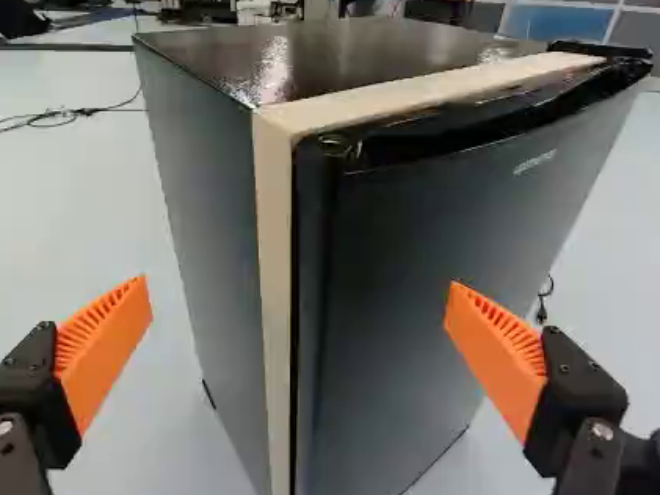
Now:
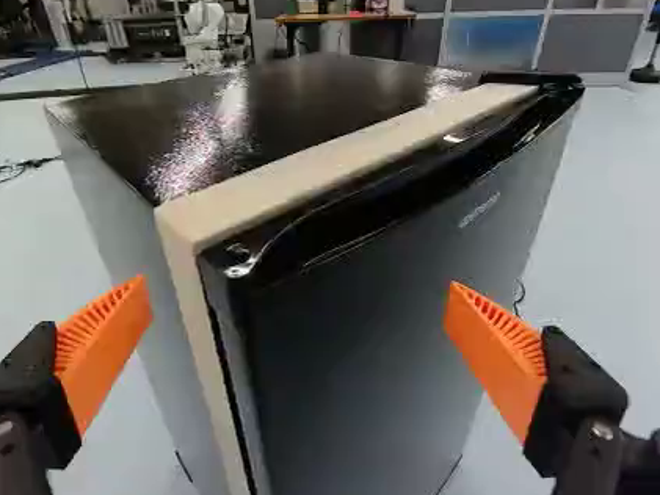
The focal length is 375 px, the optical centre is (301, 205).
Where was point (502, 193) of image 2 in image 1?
[557, 152]
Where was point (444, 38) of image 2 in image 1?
[503, 25]
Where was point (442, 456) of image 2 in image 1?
[454, 415]
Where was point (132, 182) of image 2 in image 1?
[223, 94]
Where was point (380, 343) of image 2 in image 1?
[426, 267]
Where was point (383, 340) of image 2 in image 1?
[429, 265]
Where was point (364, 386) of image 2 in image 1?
[406, 305]
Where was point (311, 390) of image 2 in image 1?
[365, 290]
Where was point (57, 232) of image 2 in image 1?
[104, 177]
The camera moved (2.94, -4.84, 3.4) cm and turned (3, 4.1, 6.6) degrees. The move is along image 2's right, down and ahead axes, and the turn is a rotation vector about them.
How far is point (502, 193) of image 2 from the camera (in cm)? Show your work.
Same point in image 1: (557, 152)
Lens distortion: small
With the camera's turn undone = (557, 152) rotated by (-3, -4.1, -6.6) degrees = (512, 148)
Disparity in y = 148 − 193 = -45 px
Pixels from centre = 148 − 205 = -57 px
Depth = (focal length × move down − pixels from centre × move ahead) / disparity = (375 × (-4.84) − (-57) × 3.4) / (-45) = (-1815 − (-193.8)) / (-45) = -1621.2 / (-45) = 36.0 cm
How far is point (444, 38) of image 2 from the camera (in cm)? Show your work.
Same point in image 1: (503, 25)
Lens distortion: small
With the camera's turn undone = (503, 25) rotated by (-3, -4.1, -6.6) degrees = (446, 35)
Disparity in y = 35 − 38 = -3 px, too small to triangulate
Depth by eye ≈ 345.6 cm
